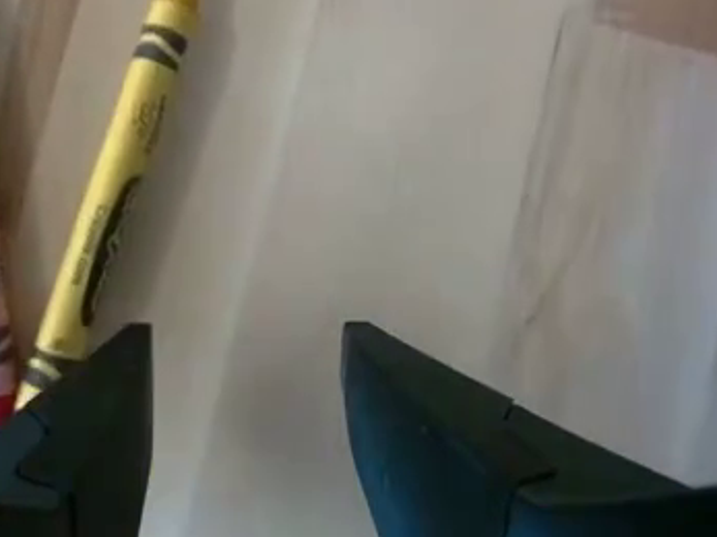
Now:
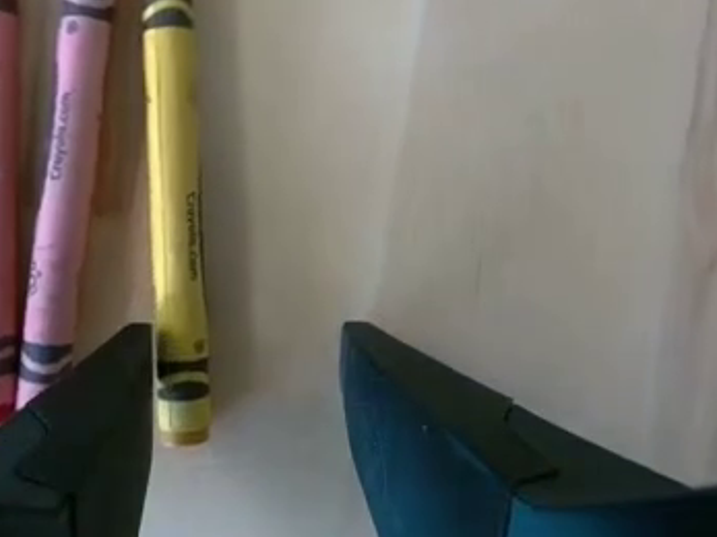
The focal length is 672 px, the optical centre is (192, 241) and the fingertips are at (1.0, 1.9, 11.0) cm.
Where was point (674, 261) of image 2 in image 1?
[499, 313]
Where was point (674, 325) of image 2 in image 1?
[494, 368]
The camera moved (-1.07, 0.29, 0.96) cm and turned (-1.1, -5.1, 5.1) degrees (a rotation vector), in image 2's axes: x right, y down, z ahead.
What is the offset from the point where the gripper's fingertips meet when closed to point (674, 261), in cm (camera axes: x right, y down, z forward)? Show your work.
In image 1: (499, 313)
Lens distortion: small
Without the rotation = (499, 313) rotated by (1.1, 5.1, -5.1) degrees = (579, 272)
Shift in x = 579 - 674 = -95 px
Pixels from centre = 579 - 192 = 387 px
Depth = (focal length * move right - pixels from centre * move ahead) / shift = (672 * (-1.07) - 387 * 0.96) / (-95) = (-719.04 - 371.52) / (-95) = -1090.56 / (-95) = 11.5 cm
Right of the camera ≈ 8.4 cm
Down from the camera ≈ 0.4 cm
Offset = (right, down, depth) - fingertips = (8.4, 0.4, 11.5) - (1.0, 1.9, 11.0) = (7.4, -1.5, 0.5) cm
Between the fingers? no
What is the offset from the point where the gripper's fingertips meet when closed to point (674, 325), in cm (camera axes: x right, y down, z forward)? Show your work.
In image 1: (494, 368)
Lens distortion: small
Without the rotation = (494, 368) rotated by (1.1, 5.1, -5.1) degrees = (578, 329)
Shift in x = 578 - 674 = -96 px
Pixels from centre = 578 - 192 = 386 px
Depth = (focal length * move right - pixels from centre * move ahead) / shift = (672 * (-1.07) - 386 * 0.96) / (-96) = (-719.04 - 370.56) / (-96) = -1089.6 / (-96) = 11.3 cm
Right of the camera = (x - centre x) * depth / focal length = (674 - 192) * 11.3 / 672 = 8.1 cm
Down from the camera = (y - centre y) * depth / focal length = (325 - 241) * 11.3 / 672 = 1.4 cm
Offset = (right, down, depth) - fingertips = (8.1, 1.4, 11.3) - (1.0, 1.9, 11.0) = (7.1, -0.5, 0.3) cm
Between the fingers? no
